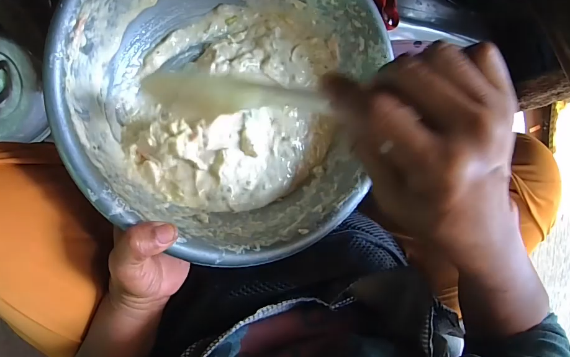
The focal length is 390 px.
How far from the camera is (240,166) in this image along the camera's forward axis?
0.925 feet

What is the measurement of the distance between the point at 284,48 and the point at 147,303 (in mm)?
222

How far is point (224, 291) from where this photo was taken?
291mm

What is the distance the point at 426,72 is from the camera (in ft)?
0.48

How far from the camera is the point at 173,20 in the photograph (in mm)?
279

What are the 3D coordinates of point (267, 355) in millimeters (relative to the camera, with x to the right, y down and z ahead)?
(-6, 128, 260)

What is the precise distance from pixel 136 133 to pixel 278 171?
0.11 metres

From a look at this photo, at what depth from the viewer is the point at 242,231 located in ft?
0.86

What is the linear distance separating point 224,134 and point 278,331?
153mm

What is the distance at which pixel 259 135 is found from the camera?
11.27 inches

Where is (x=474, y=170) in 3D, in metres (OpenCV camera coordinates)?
(0.074, -0.002, 0.135)

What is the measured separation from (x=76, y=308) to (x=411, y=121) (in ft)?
0.83

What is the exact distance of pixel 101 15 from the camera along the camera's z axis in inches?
8.83

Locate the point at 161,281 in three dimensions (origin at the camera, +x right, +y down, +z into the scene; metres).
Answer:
(-0.084, 0.073, 0.253)

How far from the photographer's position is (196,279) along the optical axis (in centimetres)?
28.4

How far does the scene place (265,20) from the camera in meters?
0.31
